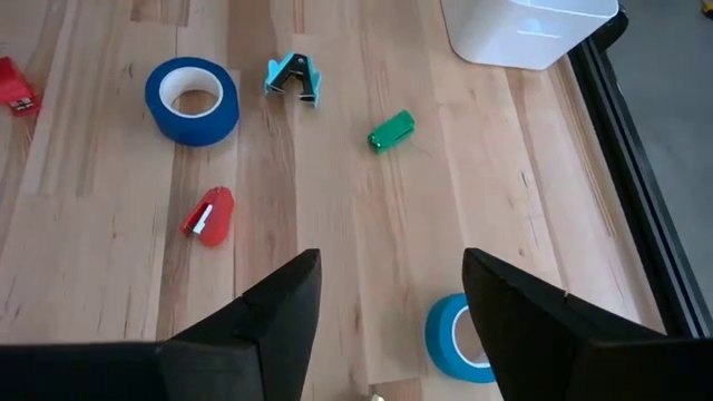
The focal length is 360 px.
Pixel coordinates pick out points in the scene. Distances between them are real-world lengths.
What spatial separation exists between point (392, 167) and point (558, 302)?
24.0cm

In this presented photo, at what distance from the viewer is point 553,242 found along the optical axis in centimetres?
32.0

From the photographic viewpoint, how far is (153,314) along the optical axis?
22.4cm

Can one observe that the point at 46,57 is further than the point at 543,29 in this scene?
No

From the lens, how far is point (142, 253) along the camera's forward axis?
0.234 m

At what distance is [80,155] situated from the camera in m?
0.246

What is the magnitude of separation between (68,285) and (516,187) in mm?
346

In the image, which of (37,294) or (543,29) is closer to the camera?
(37,294)

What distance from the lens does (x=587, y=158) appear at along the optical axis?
0.367m

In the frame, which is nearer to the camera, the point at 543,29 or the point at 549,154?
the point at 543,29

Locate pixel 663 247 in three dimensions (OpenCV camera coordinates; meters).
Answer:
(0.275, 0.044, 0.327)

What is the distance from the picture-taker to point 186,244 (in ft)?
0.798

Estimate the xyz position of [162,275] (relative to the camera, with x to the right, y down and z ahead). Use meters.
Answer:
(-0.131, 0.049, 0.233)

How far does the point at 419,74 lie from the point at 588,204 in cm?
20.6

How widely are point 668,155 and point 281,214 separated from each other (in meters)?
2.118

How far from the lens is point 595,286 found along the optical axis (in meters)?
0.314

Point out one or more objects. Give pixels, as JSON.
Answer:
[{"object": "blue tape roll", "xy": [459, 336]}]

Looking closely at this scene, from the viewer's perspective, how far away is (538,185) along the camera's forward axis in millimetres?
338
